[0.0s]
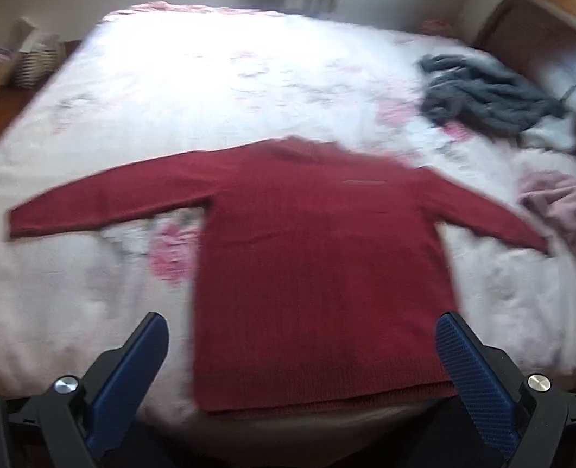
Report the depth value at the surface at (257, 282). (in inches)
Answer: 21.7
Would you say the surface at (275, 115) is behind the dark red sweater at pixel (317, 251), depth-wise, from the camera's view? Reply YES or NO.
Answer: YES.
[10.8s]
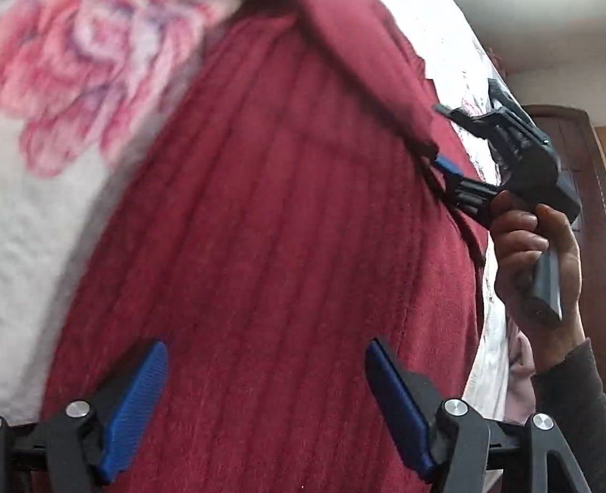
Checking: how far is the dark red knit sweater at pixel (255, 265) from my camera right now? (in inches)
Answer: 5.6
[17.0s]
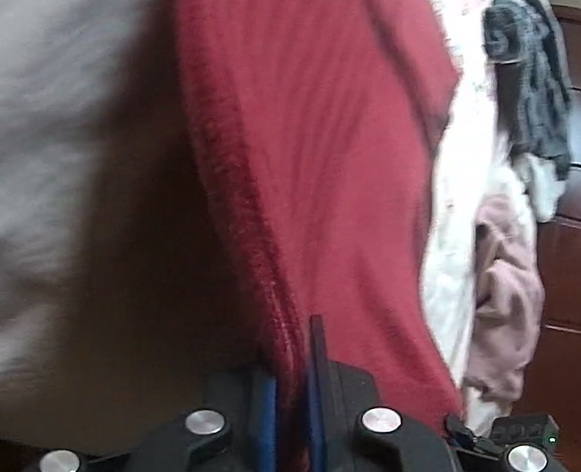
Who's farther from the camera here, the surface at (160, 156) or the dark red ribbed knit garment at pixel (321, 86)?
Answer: dark red ribbed knit garment at pixel (321, 86)
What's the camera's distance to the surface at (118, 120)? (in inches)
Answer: 7.6
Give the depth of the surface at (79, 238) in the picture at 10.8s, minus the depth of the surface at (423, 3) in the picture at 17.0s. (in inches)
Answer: -17.1
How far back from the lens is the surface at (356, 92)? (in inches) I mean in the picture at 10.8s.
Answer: 9.1
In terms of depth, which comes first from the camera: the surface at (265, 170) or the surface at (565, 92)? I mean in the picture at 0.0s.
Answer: surface at (265, 170)
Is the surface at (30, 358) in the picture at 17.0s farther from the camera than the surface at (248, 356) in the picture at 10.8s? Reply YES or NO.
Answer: YES.
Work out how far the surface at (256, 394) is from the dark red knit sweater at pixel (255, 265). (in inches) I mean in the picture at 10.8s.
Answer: 2.3
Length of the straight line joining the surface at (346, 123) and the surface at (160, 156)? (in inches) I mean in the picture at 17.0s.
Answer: 8.0
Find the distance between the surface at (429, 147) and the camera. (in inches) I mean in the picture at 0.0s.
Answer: 34.5
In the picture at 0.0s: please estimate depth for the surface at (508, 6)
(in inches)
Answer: 51.1
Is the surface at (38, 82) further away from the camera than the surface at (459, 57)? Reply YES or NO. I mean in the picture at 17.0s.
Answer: NO.
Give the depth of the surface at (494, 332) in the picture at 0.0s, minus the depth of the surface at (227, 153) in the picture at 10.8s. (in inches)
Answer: 16.2
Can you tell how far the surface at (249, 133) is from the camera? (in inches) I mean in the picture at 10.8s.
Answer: 5.7
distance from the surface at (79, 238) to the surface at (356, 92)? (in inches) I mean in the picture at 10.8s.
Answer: 8.4
